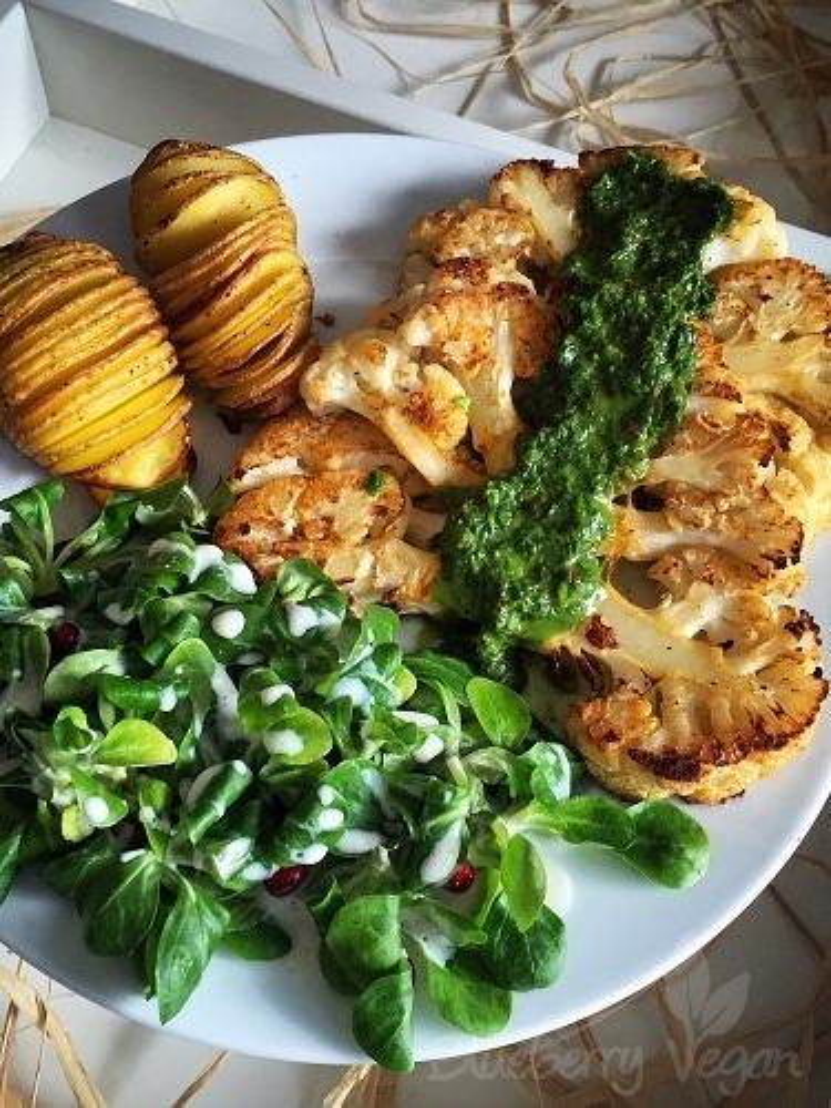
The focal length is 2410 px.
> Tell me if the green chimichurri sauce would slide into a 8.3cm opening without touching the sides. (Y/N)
Y
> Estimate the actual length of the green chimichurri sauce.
15.0cm
